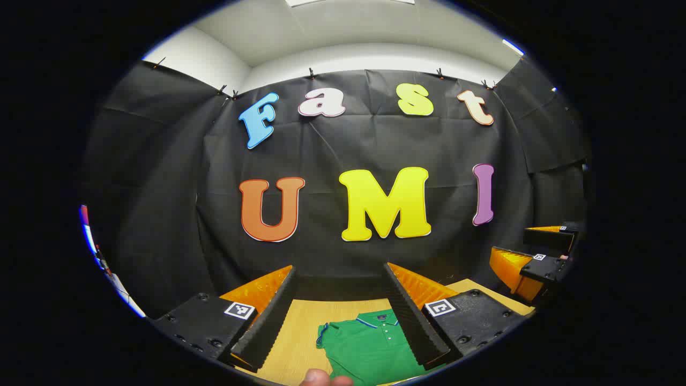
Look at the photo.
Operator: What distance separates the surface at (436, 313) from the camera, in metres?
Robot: Approx. 0.06 metres
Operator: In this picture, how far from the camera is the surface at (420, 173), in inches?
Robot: Approx. 27 inches
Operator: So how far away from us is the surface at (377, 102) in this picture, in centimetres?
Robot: Approx. 80 centimetres
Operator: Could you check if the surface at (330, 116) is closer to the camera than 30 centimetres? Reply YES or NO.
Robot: NO
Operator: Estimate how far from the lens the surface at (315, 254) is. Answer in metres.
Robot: Approx. 0.65 metres
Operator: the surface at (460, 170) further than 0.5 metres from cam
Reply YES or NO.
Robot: YES
